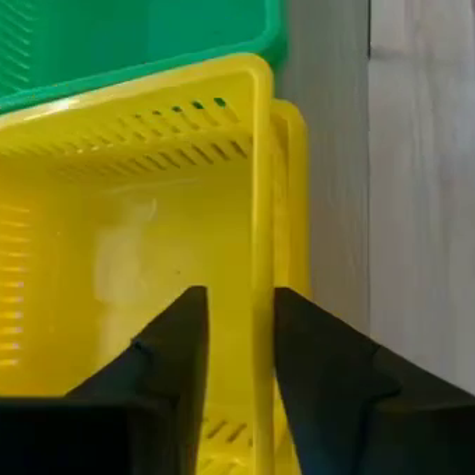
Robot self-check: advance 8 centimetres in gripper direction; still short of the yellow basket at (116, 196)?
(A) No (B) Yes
B
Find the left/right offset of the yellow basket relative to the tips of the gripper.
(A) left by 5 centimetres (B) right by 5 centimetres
A
